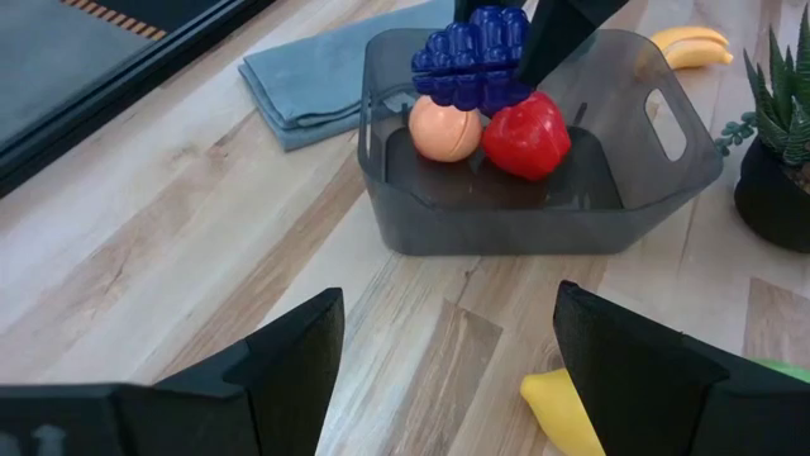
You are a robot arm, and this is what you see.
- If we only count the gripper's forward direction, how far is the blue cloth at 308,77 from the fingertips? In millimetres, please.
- approx. 283 millimetres
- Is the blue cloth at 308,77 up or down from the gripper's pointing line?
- up
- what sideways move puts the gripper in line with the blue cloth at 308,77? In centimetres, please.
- left 9.9 centimetres
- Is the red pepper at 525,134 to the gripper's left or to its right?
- right
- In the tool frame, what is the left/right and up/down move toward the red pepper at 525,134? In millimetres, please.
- right 67 millimetres, then up 23 millimetres
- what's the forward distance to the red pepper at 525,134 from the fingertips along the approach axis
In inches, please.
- approx. 7.2 inches
